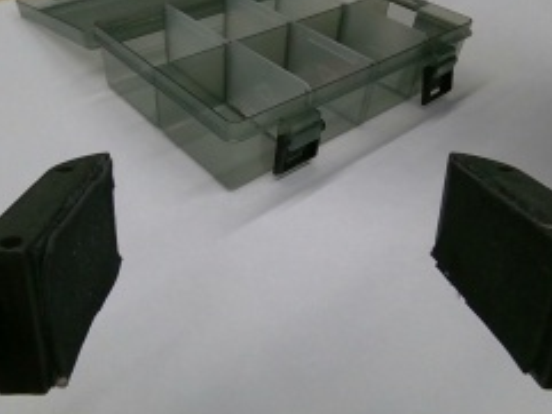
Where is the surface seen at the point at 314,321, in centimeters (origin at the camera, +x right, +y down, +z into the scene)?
(1.5, 4.3, 19.2)

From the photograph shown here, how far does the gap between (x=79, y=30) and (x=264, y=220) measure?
193 millimetres

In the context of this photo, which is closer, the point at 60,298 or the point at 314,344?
the point at 60,298

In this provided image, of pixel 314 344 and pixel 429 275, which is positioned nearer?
pixel 314 344

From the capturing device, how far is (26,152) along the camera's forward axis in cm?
25.0

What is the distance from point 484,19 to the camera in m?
0.423

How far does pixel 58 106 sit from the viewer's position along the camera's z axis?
11.14 inches

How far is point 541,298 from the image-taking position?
8.0 cm

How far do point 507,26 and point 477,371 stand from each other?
13.16 inches

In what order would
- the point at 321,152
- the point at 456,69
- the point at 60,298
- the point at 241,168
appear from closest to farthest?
the point at 60,298, the point at 241,168, the point at 321,152, the point at 456,69

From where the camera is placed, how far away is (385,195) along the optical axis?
0.248 metres

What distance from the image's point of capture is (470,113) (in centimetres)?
31.2

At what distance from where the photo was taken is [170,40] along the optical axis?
0.309m

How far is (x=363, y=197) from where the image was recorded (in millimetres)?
246

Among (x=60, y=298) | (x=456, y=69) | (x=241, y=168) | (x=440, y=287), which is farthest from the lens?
(x=456, y=69)

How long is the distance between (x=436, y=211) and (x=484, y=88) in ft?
0.452

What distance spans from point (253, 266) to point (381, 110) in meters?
0.141

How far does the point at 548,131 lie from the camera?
30.3 cm

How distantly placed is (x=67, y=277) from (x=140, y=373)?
0.338ft

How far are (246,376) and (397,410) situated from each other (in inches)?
2.03

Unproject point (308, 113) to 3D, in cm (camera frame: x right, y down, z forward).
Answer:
(1.5, -4.5, 23.5)

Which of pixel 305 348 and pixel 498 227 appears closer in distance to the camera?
pixel 498 227

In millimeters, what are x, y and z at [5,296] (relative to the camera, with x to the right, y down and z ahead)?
(-39, 13, 70)
